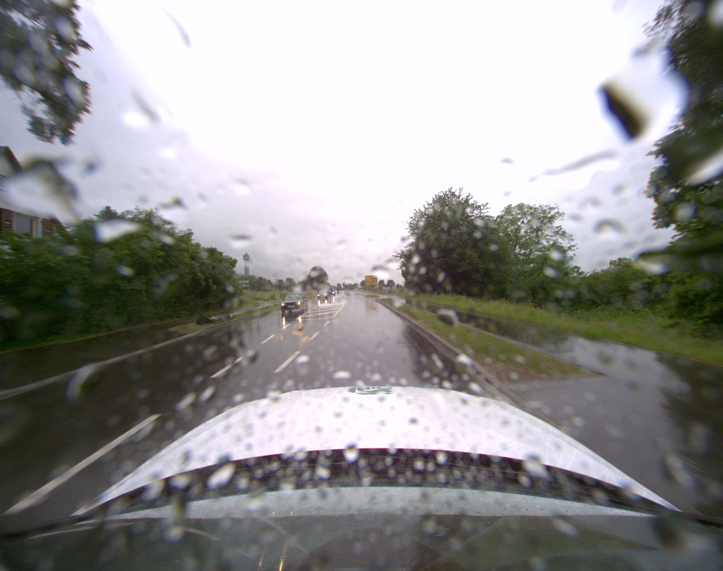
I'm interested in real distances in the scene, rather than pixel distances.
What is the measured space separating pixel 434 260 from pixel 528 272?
11464 mm

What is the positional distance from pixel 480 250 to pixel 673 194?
21.7m

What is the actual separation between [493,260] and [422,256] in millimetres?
8454

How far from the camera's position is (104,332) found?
417 inches

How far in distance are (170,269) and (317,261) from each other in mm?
12679

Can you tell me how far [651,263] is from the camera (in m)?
15.0

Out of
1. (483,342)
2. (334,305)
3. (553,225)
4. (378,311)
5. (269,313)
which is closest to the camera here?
(483,342)

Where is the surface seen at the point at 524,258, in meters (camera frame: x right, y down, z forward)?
(21.78, -3.51, 37.36)

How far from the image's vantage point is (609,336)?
6925 millimetres

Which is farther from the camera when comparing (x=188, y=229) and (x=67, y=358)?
(x=188, y=229)

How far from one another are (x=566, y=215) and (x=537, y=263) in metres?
11.1

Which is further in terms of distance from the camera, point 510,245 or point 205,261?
point 510,245

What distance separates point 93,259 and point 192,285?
677 centimetres

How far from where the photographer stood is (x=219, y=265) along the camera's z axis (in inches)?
697

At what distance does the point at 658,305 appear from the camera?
12.6 metres

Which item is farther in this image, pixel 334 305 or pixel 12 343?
pixel 334 305

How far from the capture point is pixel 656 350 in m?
5.80

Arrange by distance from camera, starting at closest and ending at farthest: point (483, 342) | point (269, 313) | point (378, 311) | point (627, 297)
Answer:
1. point (483, 342)
2. point (269, 313)
3. point (627, 297)
4. point (378, 311)

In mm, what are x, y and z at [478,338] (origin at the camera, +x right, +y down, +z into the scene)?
(2921, 1411, 7081)

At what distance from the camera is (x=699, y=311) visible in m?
11.5

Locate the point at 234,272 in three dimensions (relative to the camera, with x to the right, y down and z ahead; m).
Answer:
(-9.46, -0.81, 19.36)

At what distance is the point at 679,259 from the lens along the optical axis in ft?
32.5

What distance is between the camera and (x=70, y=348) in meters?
9.53
